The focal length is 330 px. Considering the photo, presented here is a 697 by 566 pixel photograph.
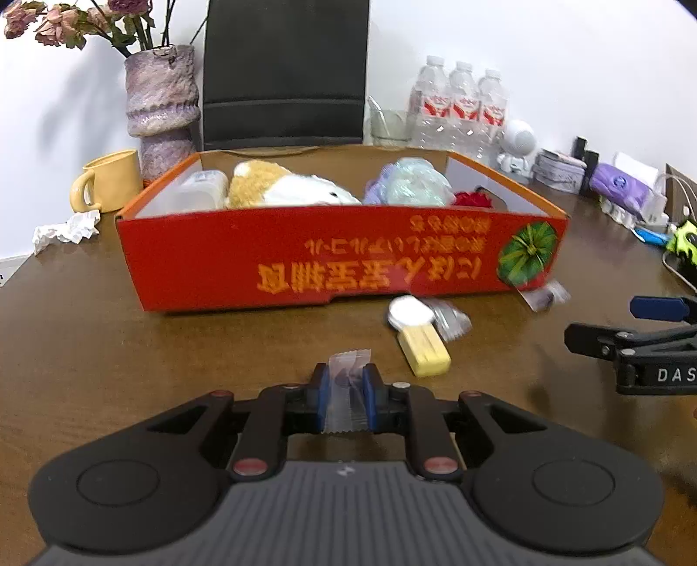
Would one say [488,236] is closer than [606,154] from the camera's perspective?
Yes

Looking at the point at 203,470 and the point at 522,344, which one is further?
the point at 522,344

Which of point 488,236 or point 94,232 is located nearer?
point 488,236

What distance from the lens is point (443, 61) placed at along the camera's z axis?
46.8 centimetres

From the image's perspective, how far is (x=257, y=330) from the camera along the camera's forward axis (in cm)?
20.5

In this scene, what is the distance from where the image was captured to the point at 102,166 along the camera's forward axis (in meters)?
0.34

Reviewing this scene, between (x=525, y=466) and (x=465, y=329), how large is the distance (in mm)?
162

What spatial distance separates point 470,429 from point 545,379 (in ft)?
0.44

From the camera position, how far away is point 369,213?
18.1 cm

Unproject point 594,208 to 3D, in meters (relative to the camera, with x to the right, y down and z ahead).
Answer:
(0.528, -0.177, 0.526)

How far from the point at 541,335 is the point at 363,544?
0.730 feet

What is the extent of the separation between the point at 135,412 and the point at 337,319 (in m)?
0.14

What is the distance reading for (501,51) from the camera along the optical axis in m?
0.48

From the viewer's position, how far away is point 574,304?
0.24 meters

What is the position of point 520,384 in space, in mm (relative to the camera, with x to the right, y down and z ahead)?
(107, 57, 173)

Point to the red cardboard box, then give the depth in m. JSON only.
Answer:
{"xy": [340, 252], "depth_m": 0.194}

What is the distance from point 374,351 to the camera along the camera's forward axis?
0.637 feet

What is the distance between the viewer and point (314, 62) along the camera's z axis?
396 mm

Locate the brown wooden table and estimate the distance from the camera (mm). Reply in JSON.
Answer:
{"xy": [130, 348], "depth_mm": 181}
